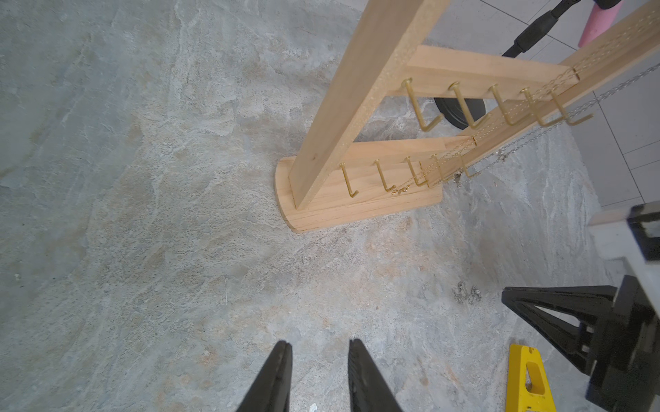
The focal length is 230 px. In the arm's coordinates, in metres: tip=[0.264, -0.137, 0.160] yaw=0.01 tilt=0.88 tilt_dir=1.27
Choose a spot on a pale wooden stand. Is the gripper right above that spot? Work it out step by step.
Pale wooden stand: pixel (386, 57)
Going straight down, the gripper lands at: (269, 323)
Gap right in the picture ≈ 0.018 m
Gap up in the picture ≈ 0.113 m
Picture right, in the arm's axes = (cos(yaw), sin(yaw)) = (cos(0.01), sin(0.01)) = (1.000, 0.010)
Picture up, in the arm's axes = (-sin(yaw), cos(yaw)) = (-0.010, 1.000)
Move = gap right × picture right + gap up × picture up = 0.018 × (1.000, 0.010) + 0.113 × (-0.010, 1.000) = (0.017, 0.113) m
Goal = tip + move = (0.264, -0.137) + (0.017, 0.113) = (0.281, -0.024) m
Length of the move = √(0.017² + 0.113²) = 0.114 m
Lined up (within 0.02 m)? 0.114 ≥ 0.02, so no
